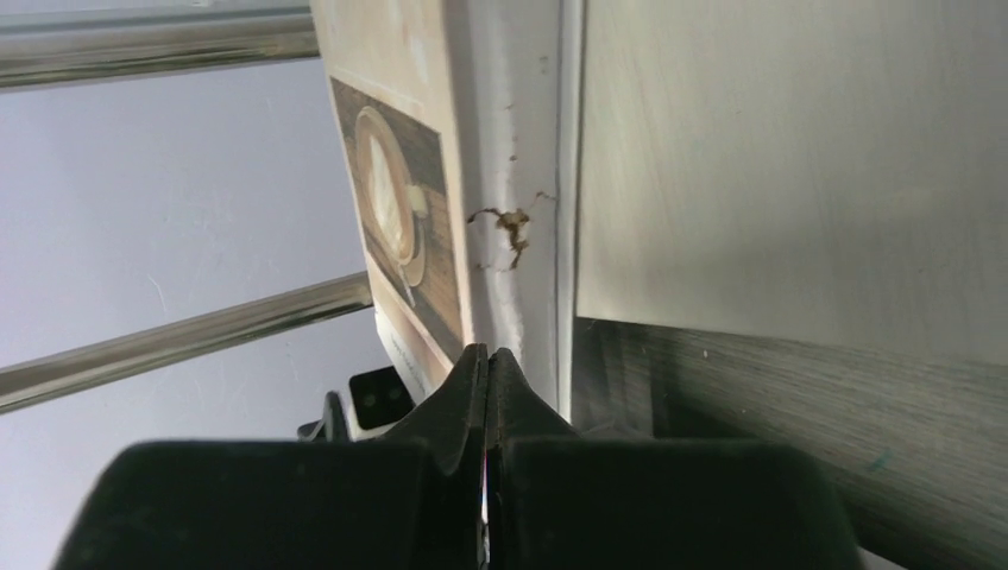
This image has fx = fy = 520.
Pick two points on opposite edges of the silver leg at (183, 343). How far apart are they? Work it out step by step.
Physical span ≈ 2.1 cm
Edge pixels: (177, 321), (187, 358)
Span in pixels = √((187 − 177)² + (358 − 321)²) = 38 px
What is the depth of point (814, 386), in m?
0.18
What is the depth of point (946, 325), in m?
0.08
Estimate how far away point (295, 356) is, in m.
0.72
